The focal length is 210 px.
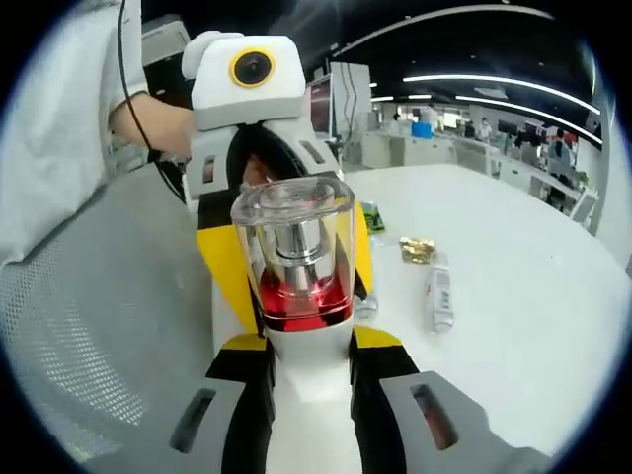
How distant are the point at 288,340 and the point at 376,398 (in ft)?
0.13

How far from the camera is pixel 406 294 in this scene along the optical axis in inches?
9.19

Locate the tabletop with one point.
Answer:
(513, 286)

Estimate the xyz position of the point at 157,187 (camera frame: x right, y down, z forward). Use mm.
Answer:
(-297, -98, 313)

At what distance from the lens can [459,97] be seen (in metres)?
3.41

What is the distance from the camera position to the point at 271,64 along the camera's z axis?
0.09 meters

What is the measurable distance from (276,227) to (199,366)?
204 mm

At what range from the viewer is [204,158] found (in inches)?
4.27

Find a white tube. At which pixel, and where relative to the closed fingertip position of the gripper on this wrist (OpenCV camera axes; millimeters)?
(437,293), offset (124, 5, 63)

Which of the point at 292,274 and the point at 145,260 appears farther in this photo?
the point at 145,260

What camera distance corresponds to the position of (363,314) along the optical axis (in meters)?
0.20

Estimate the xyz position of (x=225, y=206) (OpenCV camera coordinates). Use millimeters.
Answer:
(-43, -16, 97)

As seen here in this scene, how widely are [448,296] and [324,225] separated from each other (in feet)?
0.65

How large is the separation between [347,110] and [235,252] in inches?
187.64

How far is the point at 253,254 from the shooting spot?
66 mm

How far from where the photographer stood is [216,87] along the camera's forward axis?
0.09 metres

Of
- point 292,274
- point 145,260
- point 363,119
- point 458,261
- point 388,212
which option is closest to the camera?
point 292,274

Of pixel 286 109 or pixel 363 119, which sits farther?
pixel 363 119

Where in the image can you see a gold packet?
(416, 248)

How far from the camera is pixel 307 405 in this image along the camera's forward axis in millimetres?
135

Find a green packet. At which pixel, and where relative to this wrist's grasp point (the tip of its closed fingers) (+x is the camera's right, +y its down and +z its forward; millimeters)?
[370,215], offset (109, -101, 290)
